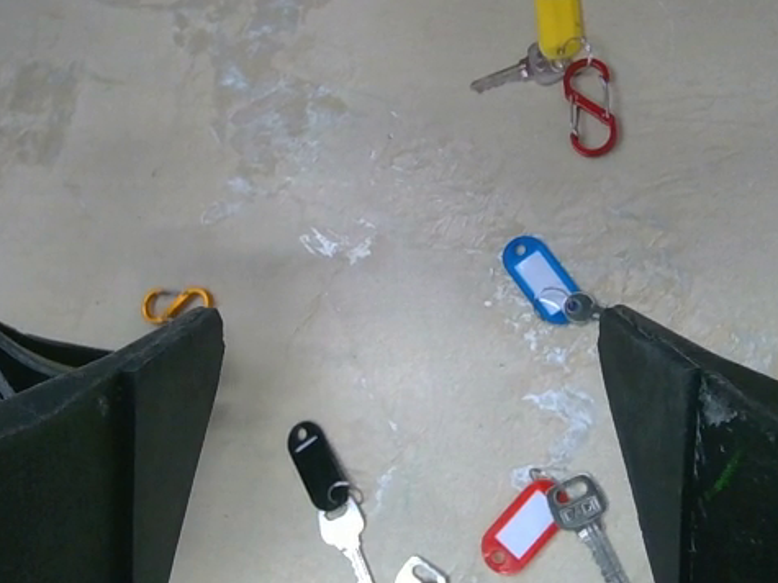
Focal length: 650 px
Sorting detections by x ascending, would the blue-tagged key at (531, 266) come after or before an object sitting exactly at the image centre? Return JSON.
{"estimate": "after"}

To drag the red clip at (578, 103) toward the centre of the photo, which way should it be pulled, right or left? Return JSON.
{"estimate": "left"}

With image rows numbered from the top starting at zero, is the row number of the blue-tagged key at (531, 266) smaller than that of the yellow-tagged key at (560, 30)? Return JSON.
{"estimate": "no"}

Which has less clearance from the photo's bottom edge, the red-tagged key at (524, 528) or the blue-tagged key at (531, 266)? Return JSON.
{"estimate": "the red-tagged key"}

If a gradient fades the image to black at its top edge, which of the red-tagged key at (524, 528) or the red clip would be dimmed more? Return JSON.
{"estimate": "the red clip"}

